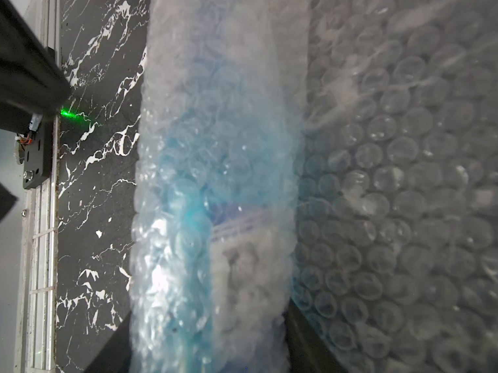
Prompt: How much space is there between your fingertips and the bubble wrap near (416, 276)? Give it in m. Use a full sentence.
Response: Distance from the claw tips to the bubble wrap near (416, 276) is estimated at 0.077 m.

